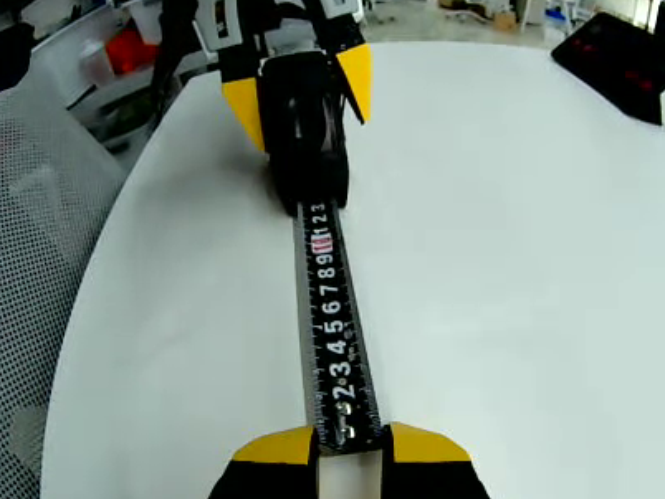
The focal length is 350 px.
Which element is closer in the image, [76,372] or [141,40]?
[76,372]

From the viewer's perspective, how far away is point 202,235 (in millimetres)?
209

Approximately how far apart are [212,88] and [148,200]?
237 mm

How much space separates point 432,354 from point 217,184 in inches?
7.44

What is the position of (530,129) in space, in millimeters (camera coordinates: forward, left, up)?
(265, -176, 109)

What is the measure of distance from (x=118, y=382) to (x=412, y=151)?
24.1 cm

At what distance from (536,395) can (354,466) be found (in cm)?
8.1

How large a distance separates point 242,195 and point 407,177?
11.2cm

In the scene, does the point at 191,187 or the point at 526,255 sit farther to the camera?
the point at 191,187

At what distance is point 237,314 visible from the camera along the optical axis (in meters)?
0.166

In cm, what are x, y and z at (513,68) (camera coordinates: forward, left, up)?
(38.6, -24.3, 25.0)

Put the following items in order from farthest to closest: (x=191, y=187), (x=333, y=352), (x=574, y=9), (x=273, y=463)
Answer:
(x=574, y=9), (x=191, y=187), (x=333, y=352), (x=273, y=463)

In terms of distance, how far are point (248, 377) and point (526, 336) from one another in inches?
4.99

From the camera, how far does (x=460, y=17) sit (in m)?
3.451

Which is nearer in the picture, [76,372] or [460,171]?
[76,372]

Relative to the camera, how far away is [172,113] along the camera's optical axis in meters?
0.368

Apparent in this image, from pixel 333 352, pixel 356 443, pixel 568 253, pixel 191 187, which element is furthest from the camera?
pixel 191 187

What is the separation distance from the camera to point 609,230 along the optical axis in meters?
0.177

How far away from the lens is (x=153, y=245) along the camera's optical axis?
20.9 cm

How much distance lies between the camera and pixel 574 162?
0.229 m

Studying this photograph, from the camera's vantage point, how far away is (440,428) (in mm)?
119

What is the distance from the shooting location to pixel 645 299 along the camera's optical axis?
0.458 ft

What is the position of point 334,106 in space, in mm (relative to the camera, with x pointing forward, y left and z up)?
(185, -1, 80)
